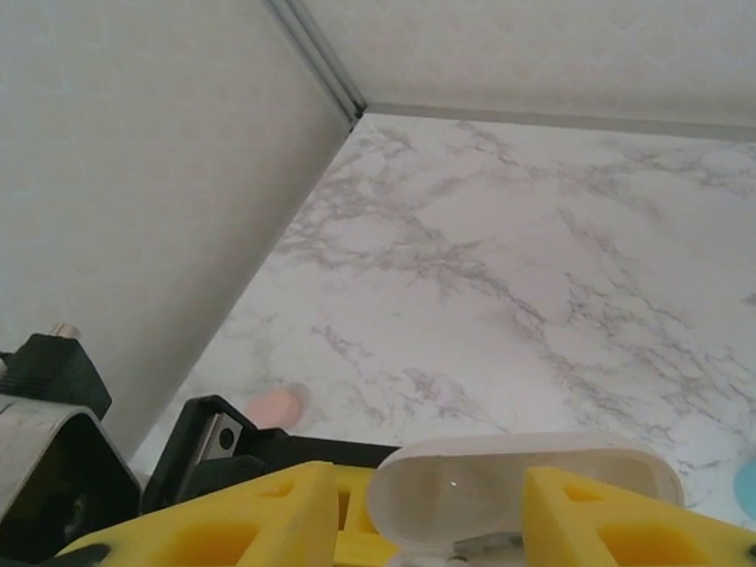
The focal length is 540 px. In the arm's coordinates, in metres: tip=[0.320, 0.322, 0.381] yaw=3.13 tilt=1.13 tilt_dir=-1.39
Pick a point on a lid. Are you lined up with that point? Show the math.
Lid: pixel (469, 476)
Where the gripper would land if lowered vertically: (467, 503)
Error right in the picture ≈ 0.001 m
Error up in the picture ≈ 0.004 m
Picture right, in the arm's axes = (cos(yaw), sin(yaw)) = (cos(3.13), sin(3.13)) = (-1.000, 0.012)
Picture up, in the arm's axes = (-sin(yaw), cos(yaw)) = (-0.012, -1.000)
Move = error right × picture right + error up × picture up = 0.001 × (-1.000, 0.012) + 0.004 × (-0.012, -1.000) = (-0.001, -0.004) m
Goal = tip + move = (0.320, 0.322) + (-0.001, -0.004) = (0.319, 0.318) m
Length of the move = √((-0.001)² + (-0.004)²) = 0.004 m
Lined up (within 0.02 m)? 0.004 < 0.02, so yes
